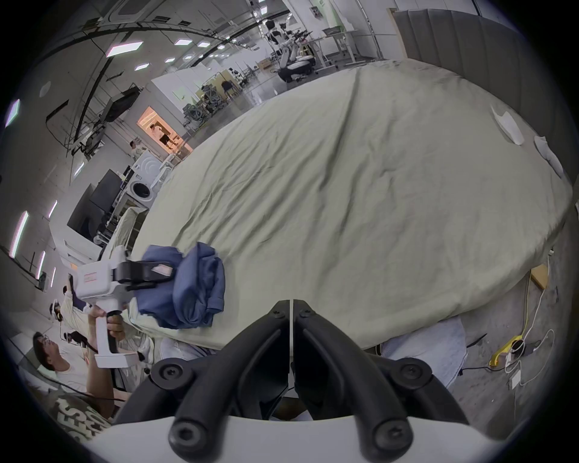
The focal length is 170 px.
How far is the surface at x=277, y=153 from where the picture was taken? 41.8 cm
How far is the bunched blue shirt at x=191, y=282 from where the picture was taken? 23.6 cm
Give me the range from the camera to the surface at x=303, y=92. 65.0 cm
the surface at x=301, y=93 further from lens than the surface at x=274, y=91 No
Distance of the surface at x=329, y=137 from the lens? 35.5 cm
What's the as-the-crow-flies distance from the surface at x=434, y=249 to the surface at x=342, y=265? 12.4 cm
